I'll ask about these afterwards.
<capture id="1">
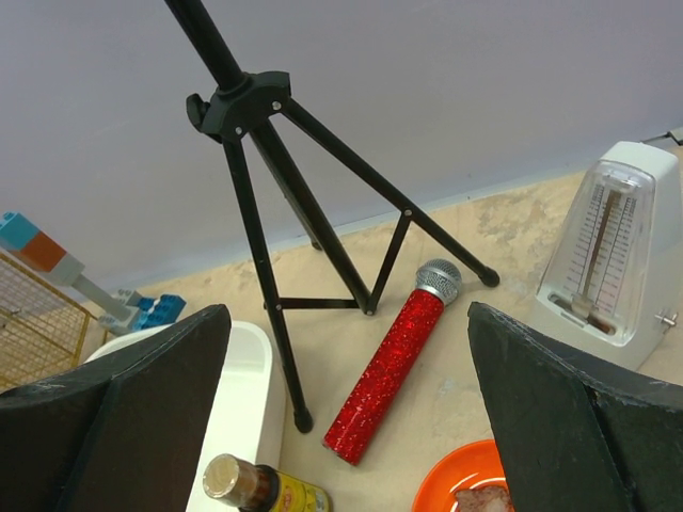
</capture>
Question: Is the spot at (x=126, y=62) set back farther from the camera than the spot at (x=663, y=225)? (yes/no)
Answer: Yes.

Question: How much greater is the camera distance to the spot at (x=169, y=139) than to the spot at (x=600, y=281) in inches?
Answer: 8.7 inches.

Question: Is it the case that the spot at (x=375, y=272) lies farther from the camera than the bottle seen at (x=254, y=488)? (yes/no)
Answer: Yes.

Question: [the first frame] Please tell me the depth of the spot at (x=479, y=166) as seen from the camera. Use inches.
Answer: 22.1 inches.

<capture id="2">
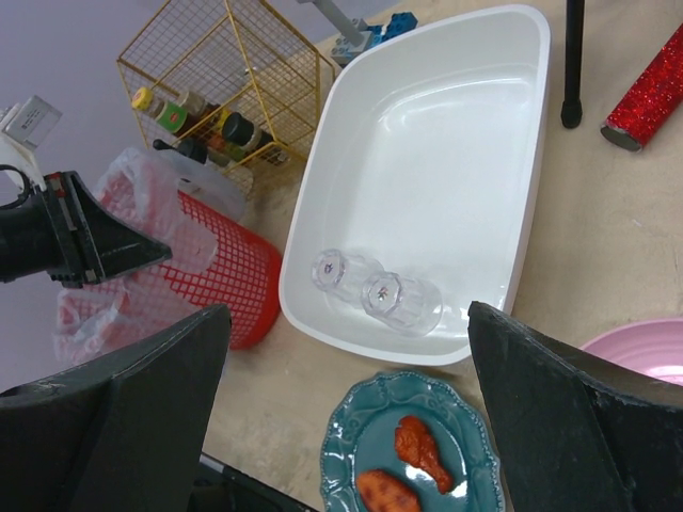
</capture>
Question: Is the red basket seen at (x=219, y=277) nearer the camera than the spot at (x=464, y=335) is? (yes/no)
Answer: No.

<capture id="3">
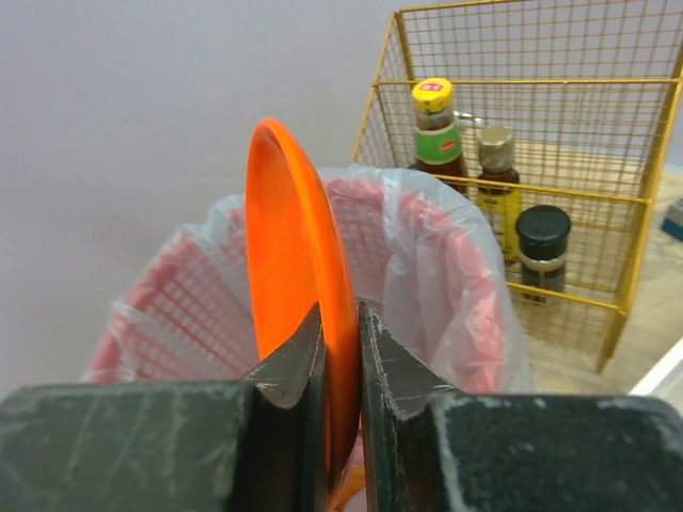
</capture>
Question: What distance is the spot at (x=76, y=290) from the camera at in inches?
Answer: 15.5 inches.

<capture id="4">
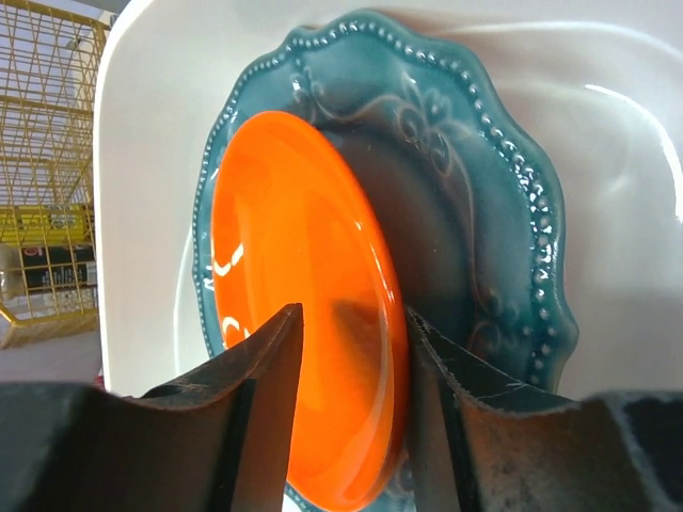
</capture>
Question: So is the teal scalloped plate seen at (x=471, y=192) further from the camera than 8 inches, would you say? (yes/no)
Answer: No.

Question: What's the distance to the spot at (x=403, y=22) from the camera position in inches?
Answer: 5.2 inches.

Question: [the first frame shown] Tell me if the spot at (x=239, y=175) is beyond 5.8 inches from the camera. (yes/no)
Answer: Yes.

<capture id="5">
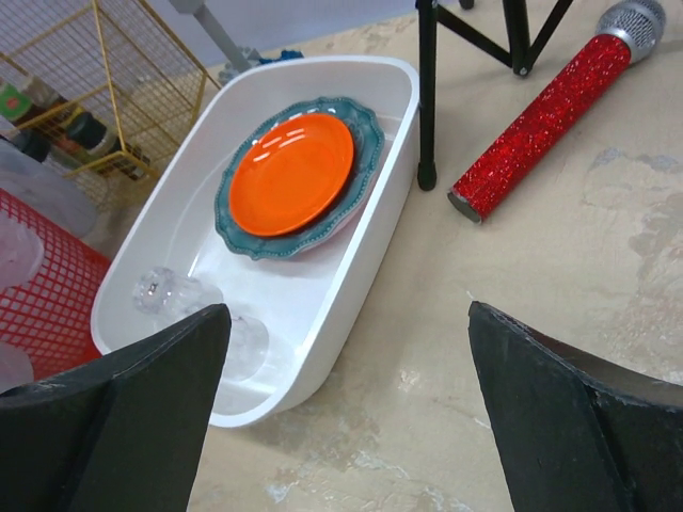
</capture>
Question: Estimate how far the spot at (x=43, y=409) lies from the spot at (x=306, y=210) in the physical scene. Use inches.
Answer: 13.9 inches.

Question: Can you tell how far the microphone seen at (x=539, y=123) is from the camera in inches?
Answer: 13.5 inches.

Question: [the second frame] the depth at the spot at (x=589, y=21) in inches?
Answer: 16.8 inches.

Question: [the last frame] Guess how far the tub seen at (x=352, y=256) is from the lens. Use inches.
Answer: 12.1 inches.

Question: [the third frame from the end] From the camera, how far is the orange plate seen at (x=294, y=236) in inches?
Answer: 8.1 inches.

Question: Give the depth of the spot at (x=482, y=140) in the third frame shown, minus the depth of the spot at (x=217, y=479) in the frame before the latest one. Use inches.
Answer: 10.8 inches.

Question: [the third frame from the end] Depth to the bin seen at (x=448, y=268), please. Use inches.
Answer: 9.4 inches.

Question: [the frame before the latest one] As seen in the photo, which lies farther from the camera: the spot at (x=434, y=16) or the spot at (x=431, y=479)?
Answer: The spot at (x=434, y=16).

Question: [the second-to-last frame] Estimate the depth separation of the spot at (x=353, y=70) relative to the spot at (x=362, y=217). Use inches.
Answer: 1.1 inches.

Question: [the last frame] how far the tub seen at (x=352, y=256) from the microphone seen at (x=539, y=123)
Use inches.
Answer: 7.6 inches.

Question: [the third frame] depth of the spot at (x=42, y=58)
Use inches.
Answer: 12.3 inches.

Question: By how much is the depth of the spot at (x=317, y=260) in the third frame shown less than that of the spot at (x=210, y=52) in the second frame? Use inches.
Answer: 28.9 inches.

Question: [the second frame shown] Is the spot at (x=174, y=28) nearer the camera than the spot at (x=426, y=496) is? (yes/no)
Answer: No.

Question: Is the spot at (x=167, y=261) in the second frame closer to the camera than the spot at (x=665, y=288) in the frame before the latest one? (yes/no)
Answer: No.

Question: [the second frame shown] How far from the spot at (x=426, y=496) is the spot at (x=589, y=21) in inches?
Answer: 19.7 inches.

